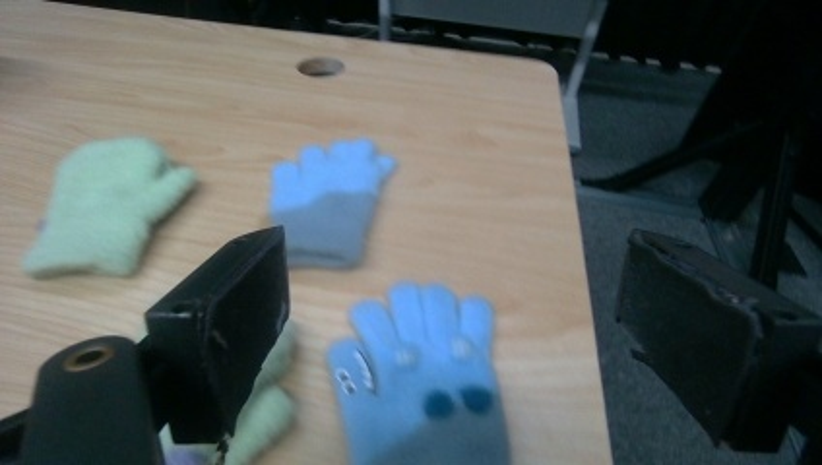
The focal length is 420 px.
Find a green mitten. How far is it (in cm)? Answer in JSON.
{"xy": [103, 204], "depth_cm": 25.7}
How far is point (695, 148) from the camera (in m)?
1.111
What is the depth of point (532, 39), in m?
1.892
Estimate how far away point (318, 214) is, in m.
0.268
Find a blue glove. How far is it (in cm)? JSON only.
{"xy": [330, 198], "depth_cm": 28.0}
